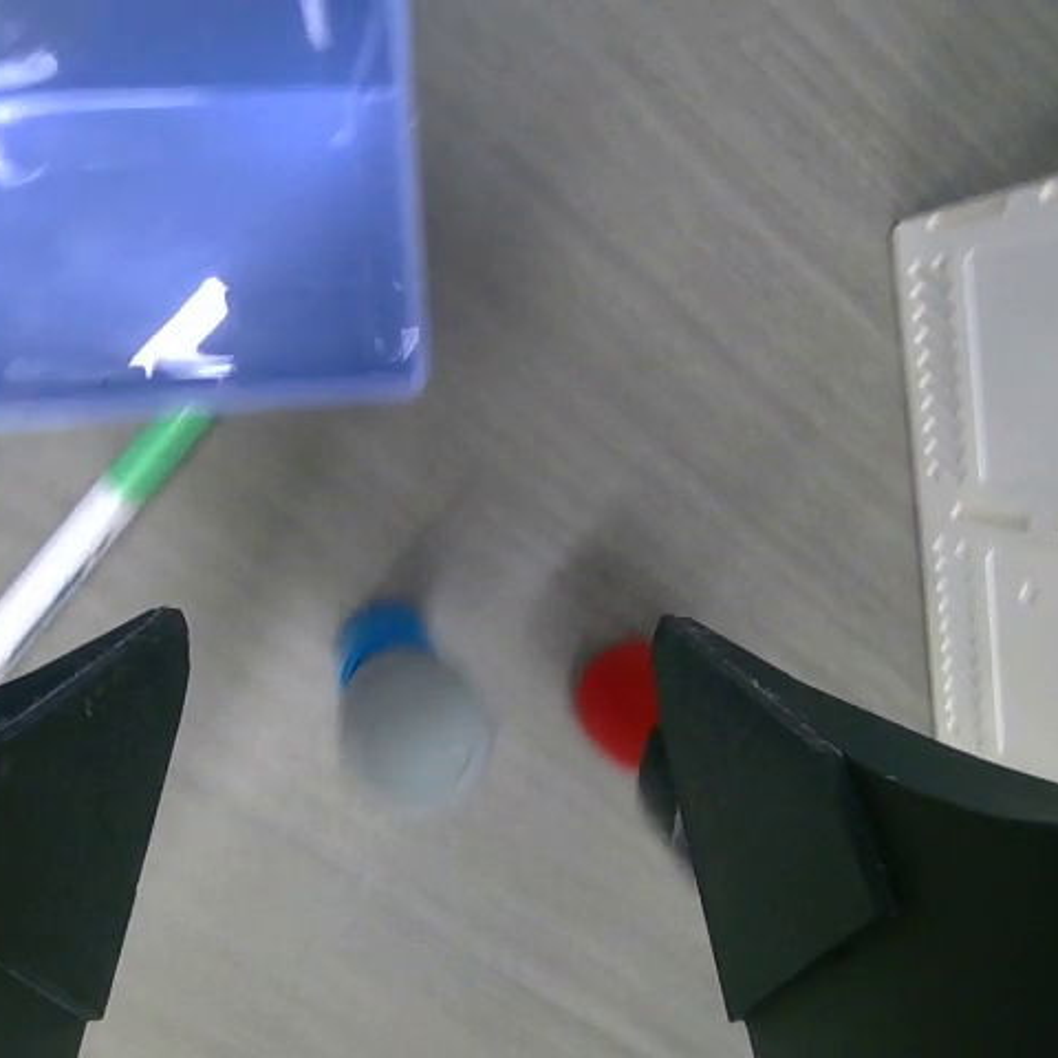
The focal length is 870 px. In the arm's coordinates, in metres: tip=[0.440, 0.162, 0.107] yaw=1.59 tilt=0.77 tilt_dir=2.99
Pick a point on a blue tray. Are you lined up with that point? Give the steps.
Blue tray: at (9, 210)
Spot straight below the gripper: (367, 557)
Error right in the image: about -0.088 m
Error up in the image: about 0.087 m
Image right, in the arm's axes = (cos(yaw), sin(yaw)) = (cos(1.59), sin(1.59)) = (-0.019, 1.000)
Image up, in the arm's axes = (-sin(yaw), cos(yaw)) = (-1.000, -0.019)
Move = error right * image right + error up * image up = -0.088 * (-0.019, 1.000) + 0.087 * (-1.000, -0.019) = (-0.085, -0.090) m
Goal = tip + move = (0.440, 0.162) + (-0.085, -0.090) = (0.355, 0.072) m
Length of the move = sqrt((-0.085)^2 + (-0.090)^2) = 0.124 m
Lined up (within 0.02 m)? 0.124 >= 0.02, so no
